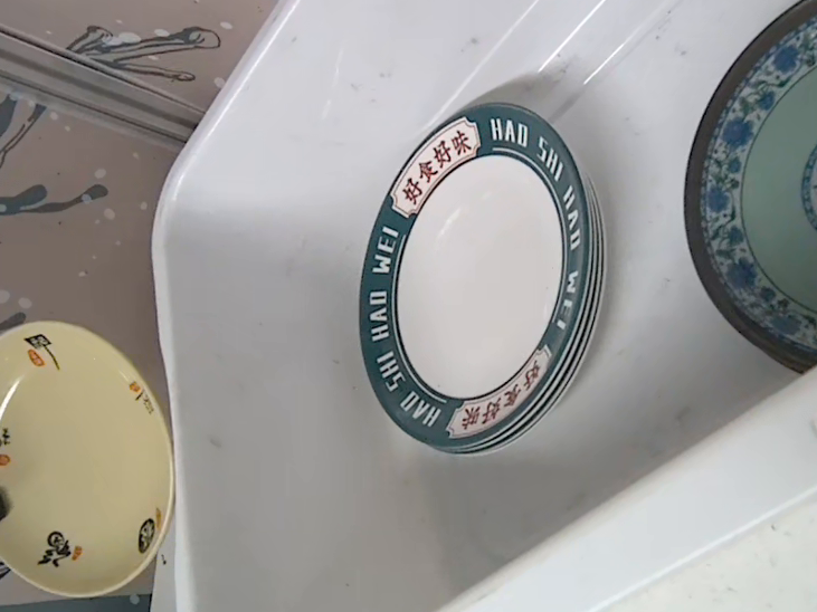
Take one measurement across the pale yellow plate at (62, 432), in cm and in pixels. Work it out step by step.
Actual size: about 15.5 cm
Edges: (3, 333), (128, 582)
Apparent size = sqrt((128 - 3)^2 + (582 - 333)^2) = 279 px
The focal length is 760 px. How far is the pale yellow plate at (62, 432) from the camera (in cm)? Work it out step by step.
Depth = focal length * actual size / apparent size = 760 * 15.5 / 279 = 42.2 cm
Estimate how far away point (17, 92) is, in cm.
72.4
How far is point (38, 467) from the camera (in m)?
0.454
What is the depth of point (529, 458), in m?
0.404
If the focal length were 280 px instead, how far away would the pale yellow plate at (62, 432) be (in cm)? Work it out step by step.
Depth = focal length * actual size / apparent size = 280 * 15.5 / 279 = 15.6 cm
